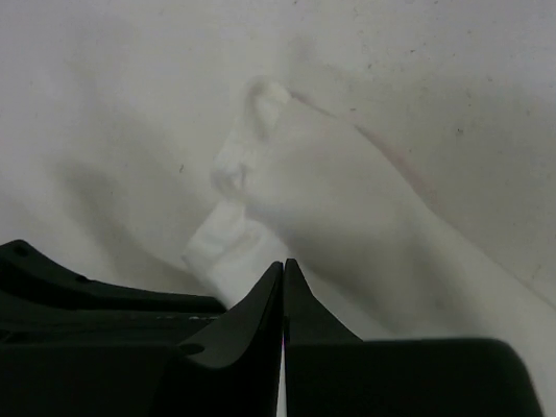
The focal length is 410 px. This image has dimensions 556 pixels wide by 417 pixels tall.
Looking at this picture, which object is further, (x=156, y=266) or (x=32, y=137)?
(x=32, y=137)

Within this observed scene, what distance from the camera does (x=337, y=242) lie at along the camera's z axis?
0.160 metres

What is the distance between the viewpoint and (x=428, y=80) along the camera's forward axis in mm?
134

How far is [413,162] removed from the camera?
141 mm

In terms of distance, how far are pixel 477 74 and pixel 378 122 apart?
0.119 ft

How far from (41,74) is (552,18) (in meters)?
0.332

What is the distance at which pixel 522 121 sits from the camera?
0.387 ft

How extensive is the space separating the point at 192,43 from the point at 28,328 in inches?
5.72

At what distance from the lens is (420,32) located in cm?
13.3

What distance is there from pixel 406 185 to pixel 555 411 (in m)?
0.086

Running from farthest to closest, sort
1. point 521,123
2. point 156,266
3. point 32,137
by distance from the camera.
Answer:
point 32,137, point 156,266, point 521,123

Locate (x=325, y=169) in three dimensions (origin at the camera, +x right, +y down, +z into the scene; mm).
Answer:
(19, -15, 162)

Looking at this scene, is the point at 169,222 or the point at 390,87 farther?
the point at 169,222

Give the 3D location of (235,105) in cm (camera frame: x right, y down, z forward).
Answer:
(-2.0, -4.8, 19.2)

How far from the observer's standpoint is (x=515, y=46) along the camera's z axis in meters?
0.116

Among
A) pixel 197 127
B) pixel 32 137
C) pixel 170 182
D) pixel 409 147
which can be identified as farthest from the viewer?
pixel 32 137

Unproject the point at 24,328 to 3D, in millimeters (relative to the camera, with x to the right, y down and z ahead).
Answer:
(-96, 46, 157)

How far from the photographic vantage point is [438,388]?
0.030 metres

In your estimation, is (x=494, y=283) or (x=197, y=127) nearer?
(x=494, y=283)

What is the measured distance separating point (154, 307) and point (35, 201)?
0.239m

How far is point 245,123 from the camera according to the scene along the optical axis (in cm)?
18.7

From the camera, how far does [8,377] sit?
0.033 meters
